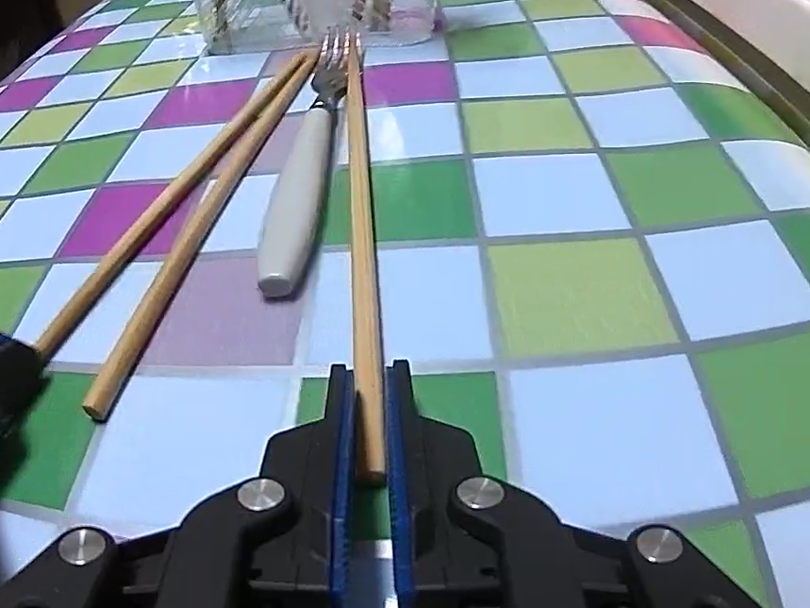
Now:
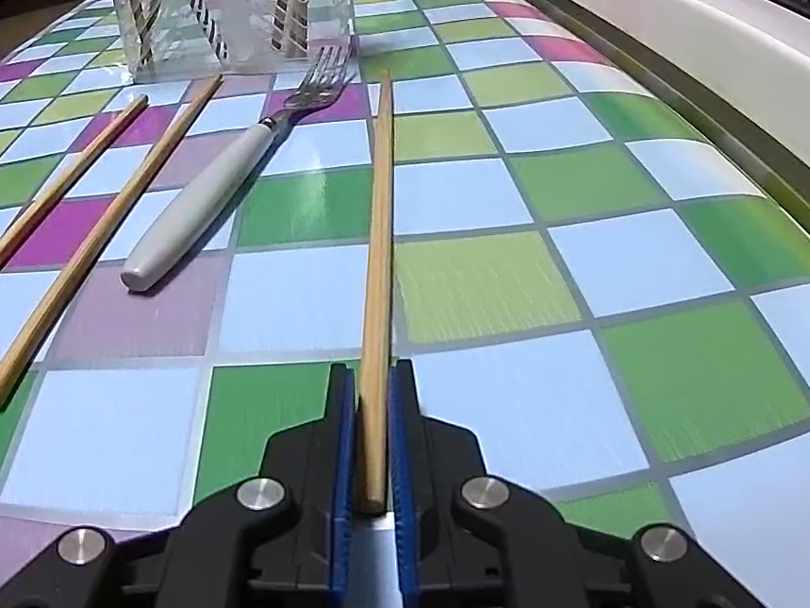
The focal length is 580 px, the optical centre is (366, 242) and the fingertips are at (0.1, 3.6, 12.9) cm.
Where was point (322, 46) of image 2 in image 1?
[406, 19]
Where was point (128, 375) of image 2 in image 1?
[214, 383]
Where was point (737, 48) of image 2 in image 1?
out of view
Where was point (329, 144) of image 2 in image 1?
[416, 131]
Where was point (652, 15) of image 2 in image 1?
[741, 0]
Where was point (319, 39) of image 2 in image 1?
[402, 11]
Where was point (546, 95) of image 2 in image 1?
[639, 84]
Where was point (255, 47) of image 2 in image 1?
[336, 18]
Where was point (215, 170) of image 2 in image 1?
[299, 156]
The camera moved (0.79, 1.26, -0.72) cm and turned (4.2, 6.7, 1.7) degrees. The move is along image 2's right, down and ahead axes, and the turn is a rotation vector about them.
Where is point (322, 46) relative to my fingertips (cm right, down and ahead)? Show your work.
Same point in image 1: (406, 19)
Lens distortion: too large to triangulate
Estimated depth ~ 32.3 cm
Right of the camera ~ -2.5 cm
Down from the camera ~ -11.4 cm
Offset = (right, down, depth) - fingertips = (-2.5, -11.4, 32.3) - (0.1, 3.6, 12.9) = (-2.6, -15.0, 19.4) cm
Between the fingers? no
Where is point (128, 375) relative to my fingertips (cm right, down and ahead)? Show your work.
Same point in image 1: (214, 383)
Lens distortion: noticeable, but triangulation still works here
Corrected for the turn = (214, 383) rotated by (-4.2, -6.7, -1.7) degrees = (140, 441)
Shift in y = 441 - 375 = 66 px
Pixels from centre = 441 - 242 = 199 px
Depth = (focal length * move down - pixels from centre * move ahead) / shift = (580 * 1.26 - 199 * (-0.72)) / 66 = (730.8 - (-143.28)) / 66 = 874.08 / 66 = 13.2 cm
Right of the camera ~ -5.9 cm
Down from the camera ~ 3.3 cm
Offset = (right, down, depth) - fingertips = (-5.9, 3.3, 13.2) - (0.1, 3.6, 12.9) = (-6.0, -0.3, 0.3) cm
Between the fingers? no
